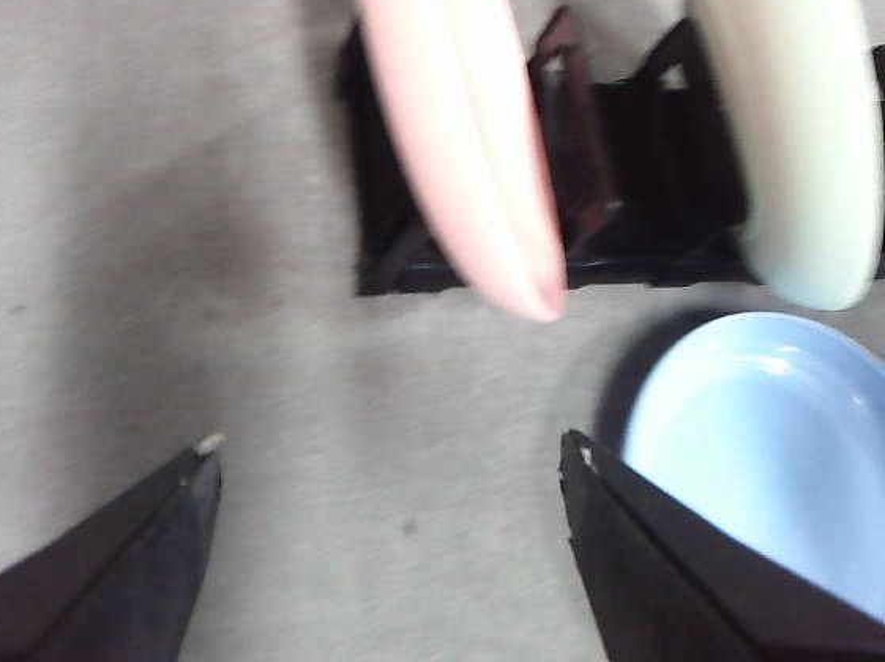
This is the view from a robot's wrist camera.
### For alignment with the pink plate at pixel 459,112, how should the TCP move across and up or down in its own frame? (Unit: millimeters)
18 to the right, 45 up

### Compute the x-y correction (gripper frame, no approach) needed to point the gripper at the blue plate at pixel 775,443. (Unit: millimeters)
192 to the right, 131 down

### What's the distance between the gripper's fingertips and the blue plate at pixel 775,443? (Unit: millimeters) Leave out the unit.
311

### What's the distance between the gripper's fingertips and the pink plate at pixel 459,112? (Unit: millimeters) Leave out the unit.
115

